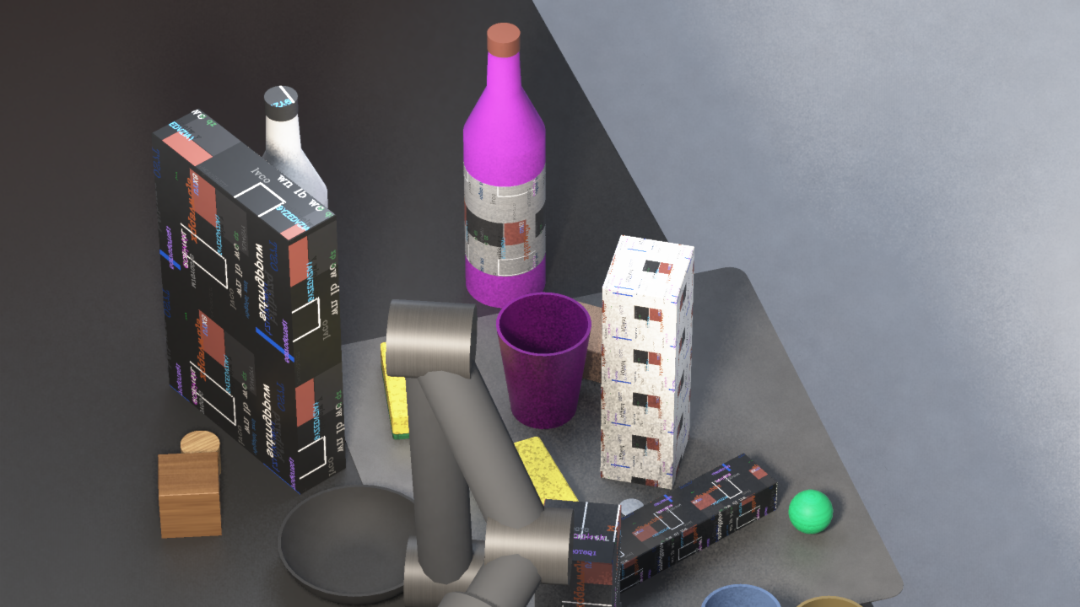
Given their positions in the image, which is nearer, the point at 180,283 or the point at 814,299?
the point at 180,283

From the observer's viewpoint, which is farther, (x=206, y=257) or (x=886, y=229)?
(x=886, y=229)

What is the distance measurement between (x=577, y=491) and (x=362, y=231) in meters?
0.416

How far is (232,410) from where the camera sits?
4319mm

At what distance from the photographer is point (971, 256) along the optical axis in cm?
549.3

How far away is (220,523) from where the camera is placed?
4.240 meters

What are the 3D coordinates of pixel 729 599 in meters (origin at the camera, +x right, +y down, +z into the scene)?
(0.164, 0.256, 4.100)

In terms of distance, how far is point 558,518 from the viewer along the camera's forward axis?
146.12 inches

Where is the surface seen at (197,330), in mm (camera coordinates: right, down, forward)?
(-310, 24, 4300)

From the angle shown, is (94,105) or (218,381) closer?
(218,381)

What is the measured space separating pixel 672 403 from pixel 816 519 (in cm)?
16.4

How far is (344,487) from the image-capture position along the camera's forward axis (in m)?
4.235

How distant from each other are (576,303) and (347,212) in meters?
0.348

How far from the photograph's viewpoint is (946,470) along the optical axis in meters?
5.225

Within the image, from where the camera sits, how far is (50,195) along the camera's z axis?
15.098ft

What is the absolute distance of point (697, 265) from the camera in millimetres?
5482

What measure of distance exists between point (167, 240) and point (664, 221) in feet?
4.469
